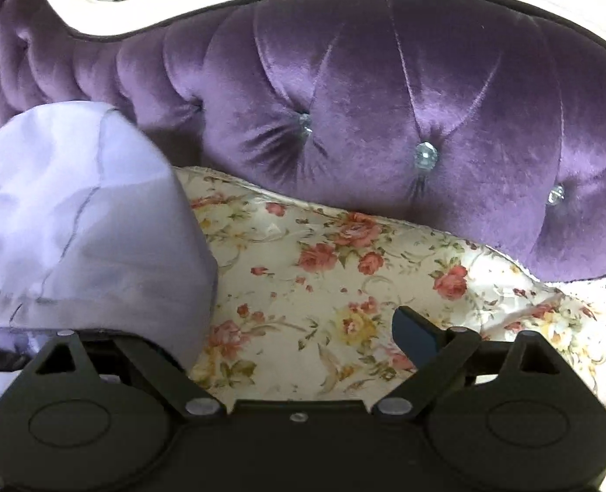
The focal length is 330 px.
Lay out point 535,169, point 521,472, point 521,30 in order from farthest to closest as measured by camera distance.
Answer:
1. point 535,169
2. point 521,30
3. point 521,472

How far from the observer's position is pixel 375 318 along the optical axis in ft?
0.530

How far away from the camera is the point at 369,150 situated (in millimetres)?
193

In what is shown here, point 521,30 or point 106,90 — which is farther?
point 106,90

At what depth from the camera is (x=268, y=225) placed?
8.37 inches

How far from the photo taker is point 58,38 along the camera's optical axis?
27.3cm

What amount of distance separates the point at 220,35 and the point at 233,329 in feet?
0.656

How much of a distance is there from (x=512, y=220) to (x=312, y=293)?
135 millimetres

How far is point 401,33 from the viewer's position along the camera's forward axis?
15.0cm

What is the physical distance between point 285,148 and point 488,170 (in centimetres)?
13.5

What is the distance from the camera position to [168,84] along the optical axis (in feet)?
0.780

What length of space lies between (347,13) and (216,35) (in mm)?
100

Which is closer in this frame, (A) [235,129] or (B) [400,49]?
(B) [400,49]

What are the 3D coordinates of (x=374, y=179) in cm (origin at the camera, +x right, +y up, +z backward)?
(4.5, 4.2, -20.3)

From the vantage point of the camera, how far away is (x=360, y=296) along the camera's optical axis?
17.0cm

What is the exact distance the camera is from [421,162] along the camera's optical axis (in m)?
0.185

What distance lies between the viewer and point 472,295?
0.551 feet

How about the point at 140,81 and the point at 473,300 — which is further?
the point at 140,81

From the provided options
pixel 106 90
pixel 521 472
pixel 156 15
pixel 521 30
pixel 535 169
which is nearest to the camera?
pixel 521 472

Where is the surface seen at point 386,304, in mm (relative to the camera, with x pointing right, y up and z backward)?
(44, -31, -166)

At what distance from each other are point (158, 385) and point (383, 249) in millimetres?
151

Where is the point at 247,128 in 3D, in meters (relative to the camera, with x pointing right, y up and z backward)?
(-0.040, 0.085, -0.224)

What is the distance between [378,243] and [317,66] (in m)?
0.114
